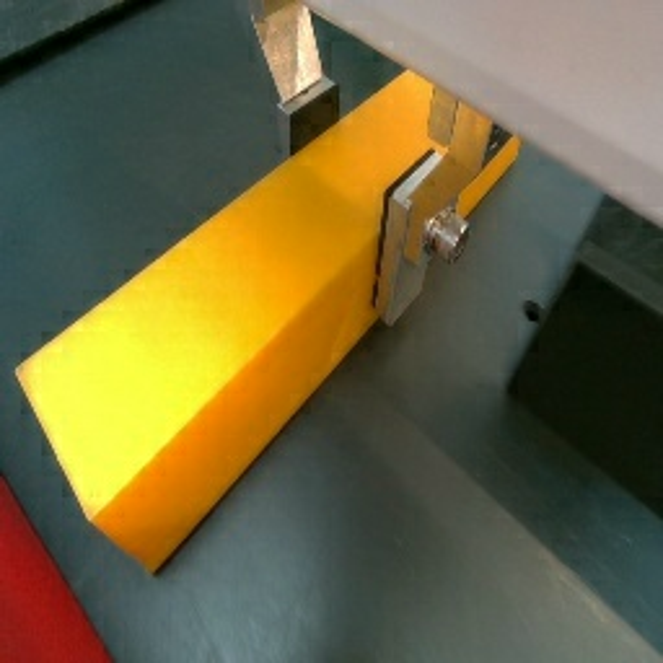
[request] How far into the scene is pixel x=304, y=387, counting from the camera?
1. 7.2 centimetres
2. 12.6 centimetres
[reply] 2
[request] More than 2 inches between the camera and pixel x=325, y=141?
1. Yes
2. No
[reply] 1
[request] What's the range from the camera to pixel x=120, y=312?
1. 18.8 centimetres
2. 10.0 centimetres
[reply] 2
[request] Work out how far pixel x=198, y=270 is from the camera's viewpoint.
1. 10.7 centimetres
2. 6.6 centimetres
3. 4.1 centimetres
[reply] 1
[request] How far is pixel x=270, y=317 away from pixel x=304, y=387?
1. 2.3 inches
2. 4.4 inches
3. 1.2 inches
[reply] 3
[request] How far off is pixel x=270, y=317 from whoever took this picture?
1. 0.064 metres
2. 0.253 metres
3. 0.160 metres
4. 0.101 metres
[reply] 4
